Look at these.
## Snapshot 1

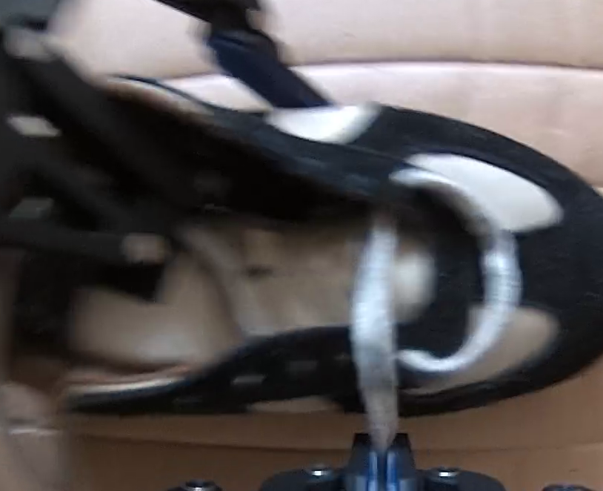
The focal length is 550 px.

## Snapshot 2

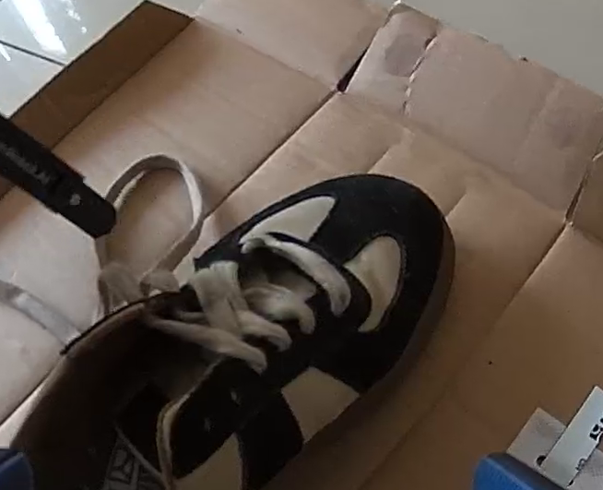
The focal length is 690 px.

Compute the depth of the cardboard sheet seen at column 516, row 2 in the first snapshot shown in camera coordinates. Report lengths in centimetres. 21.6
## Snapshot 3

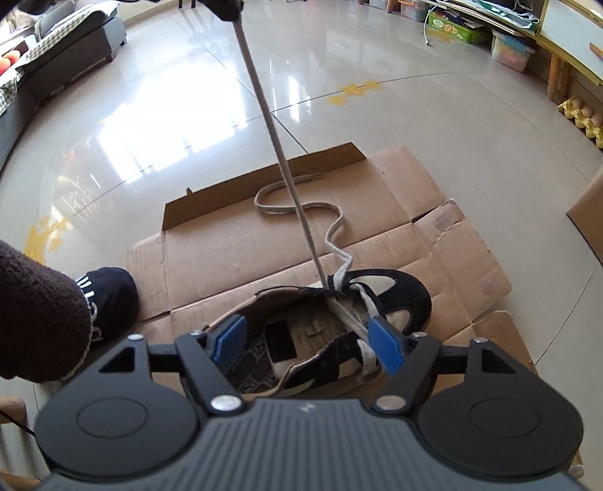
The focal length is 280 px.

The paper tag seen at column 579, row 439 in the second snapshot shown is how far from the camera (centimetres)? 27.5
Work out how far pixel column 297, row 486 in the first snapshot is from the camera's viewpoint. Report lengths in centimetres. 9.2
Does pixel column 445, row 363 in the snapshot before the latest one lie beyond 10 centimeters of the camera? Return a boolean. True
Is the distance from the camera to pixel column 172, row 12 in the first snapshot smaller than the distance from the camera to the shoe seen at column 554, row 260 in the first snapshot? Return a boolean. False
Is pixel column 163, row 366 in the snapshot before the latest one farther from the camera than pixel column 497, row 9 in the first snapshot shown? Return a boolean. True
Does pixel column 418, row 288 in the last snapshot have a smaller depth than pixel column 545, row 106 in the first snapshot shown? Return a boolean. False
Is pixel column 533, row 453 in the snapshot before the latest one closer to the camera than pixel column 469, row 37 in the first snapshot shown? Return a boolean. False
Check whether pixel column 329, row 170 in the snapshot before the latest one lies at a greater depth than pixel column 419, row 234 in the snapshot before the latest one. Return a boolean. True
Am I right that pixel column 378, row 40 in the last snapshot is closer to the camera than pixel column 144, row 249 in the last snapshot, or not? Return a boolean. False
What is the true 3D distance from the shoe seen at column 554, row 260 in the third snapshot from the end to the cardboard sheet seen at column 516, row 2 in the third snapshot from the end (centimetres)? 13.1
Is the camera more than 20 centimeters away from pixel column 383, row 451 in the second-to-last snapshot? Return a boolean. True
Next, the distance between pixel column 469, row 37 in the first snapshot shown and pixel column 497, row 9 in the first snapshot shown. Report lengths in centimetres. 2.0
